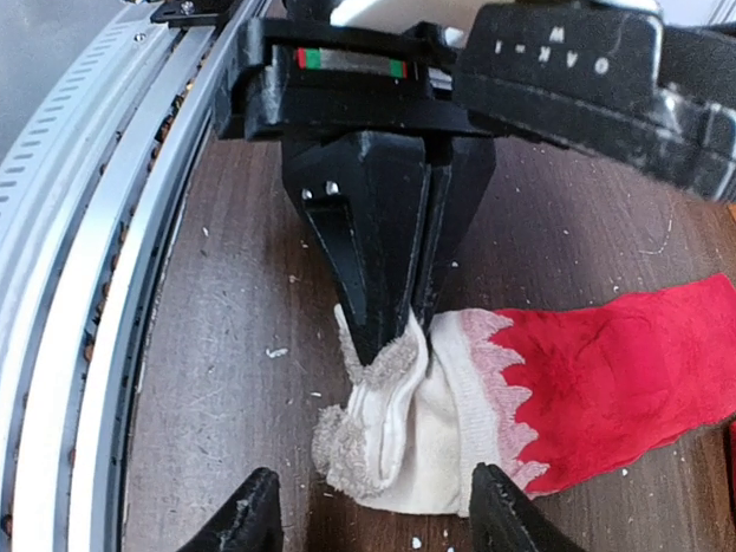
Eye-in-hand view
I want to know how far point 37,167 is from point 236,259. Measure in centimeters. Roughly 14.7cm
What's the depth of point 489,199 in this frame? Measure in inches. Roughly 7.7in
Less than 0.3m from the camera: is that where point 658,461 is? Yes
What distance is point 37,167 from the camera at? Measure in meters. Roughly 0.171m
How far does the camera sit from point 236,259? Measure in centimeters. Roughly 16.3cm
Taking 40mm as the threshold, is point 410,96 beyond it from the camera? Yes
